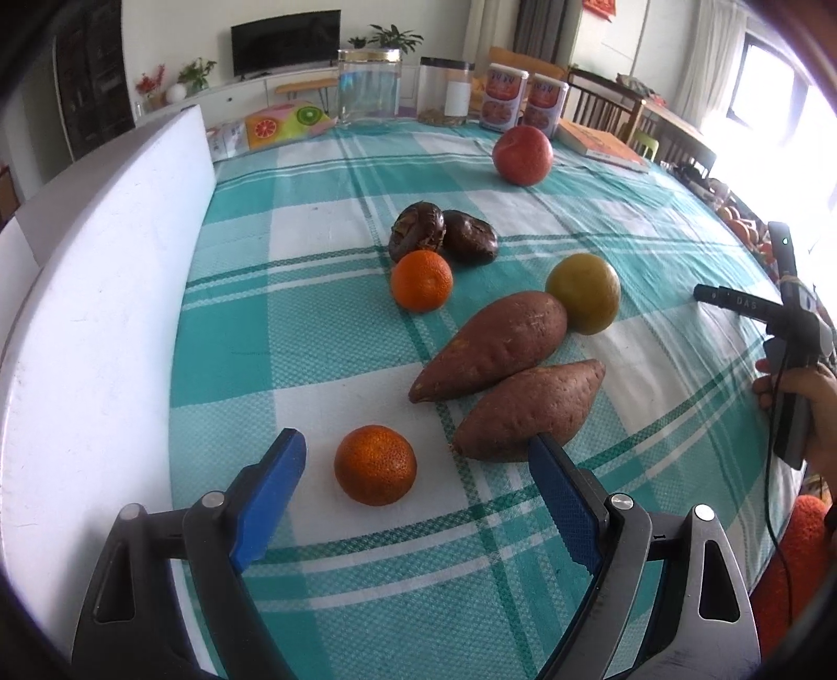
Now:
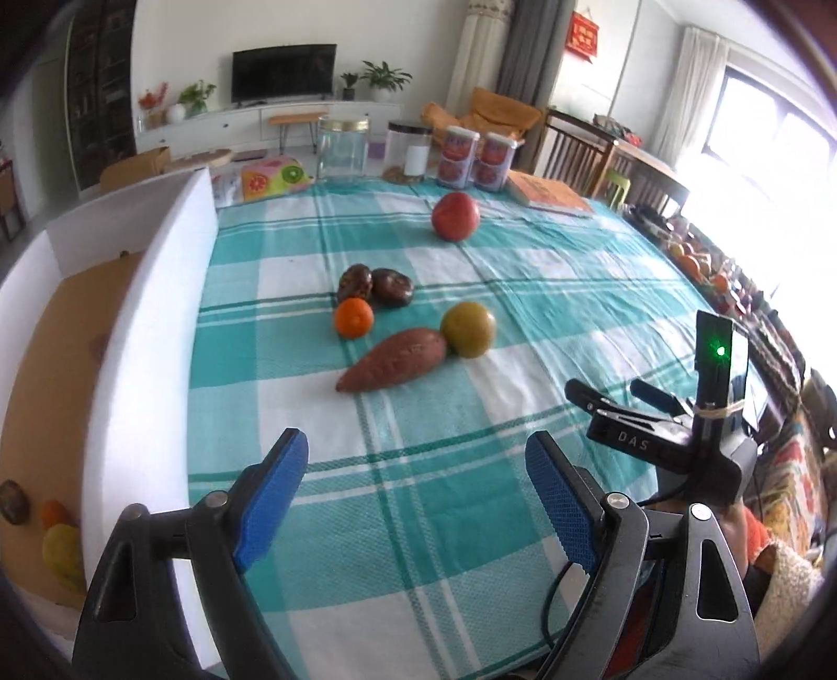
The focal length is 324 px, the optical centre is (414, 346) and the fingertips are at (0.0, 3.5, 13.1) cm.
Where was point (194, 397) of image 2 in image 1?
[178, 422]
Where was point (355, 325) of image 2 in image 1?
[427, 291]
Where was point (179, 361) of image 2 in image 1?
[153, 362]
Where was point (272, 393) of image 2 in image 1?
[300, 411]
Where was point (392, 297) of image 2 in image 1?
[472, 250]
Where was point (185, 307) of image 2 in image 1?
[162, 280]
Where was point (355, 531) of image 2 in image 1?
[461, 629]
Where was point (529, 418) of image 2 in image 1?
[663, 421]
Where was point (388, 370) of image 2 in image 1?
[500, 357]
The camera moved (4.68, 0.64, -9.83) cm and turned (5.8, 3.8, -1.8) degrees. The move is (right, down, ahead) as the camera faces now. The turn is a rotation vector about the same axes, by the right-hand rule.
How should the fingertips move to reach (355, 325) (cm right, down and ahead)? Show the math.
Match in image 1: (427, 291)
Lens distortion: small
Corrected for the turn = (427, 291) rotated by (-5.8, -3.8, 1.8) degrees = (407, 324)
Disparity in x = 407 - 355 = 52 px
Pixels from centre = 407 - 414 = -7 px
Depth = (focal length × move right - pixels from centre × move ahead) / disparity = (324 × 4.68 - (-7) × (-9.83)) / 52 = (1516.32 - 68.81) / 52 = 1447.51 / 52 = 27.8 cm
Right of the camera = (x - centre x) × depth / focal length = (355 - 414) × 27.8 / 324 = -5.1 cm
Down from the camera = (y - centre y) × depth / focal length = (325 - 346) × 27.8 / 324 = -1.8 cm
Offset = (right, down, depth) - fingertips = (-5.1, -1.8, 27.8) - (0.0, 3.5, 13.1) = (-5.1, -5.3, 14.7) cm
Between the fingers? no
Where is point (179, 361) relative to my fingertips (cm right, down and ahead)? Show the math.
Match in image 1: (153, 362)
Lens distortion: noticeable, but triangulation still works here
Corrected for the turn = (153, 362) rotated by (-5.8, -3.8, 1.8) degrees = (112, 388)
Disparity in x = 112 - 179 = -67 px
Pixels from centre = 112 - 414 = -302 px
Depth = (focal length × move right - pixels from centre × move ahead) / disparity = (324 × 4.68 - (-302) × (-9.83)) / (-67) = (1516.32 - 2968.66) / (-67) = -1452.34 / (-67) = 21.7 cm
Right of the camera ≈ -19.6 cm
Down from the camera ≈ 1.2 cm
Offset = (right, down, depth) - fingertips = (-19.6, 1.2, 21.7) - (0.0, 3.5, 13.1) = (-19.6, -2.3, 8.6) cm
Between the fingers? no
